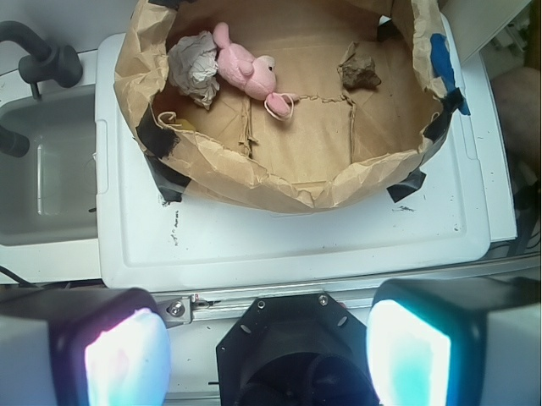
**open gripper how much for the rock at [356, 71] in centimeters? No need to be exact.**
Around 3 centimetres

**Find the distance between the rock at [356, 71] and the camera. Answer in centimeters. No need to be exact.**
Around 26 centimetres

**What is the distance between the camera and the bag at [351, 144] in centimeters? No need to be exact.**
Around 28 centimetres

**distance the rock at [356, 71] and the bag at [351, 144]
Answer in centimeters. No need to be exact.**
Around 7 centimetres

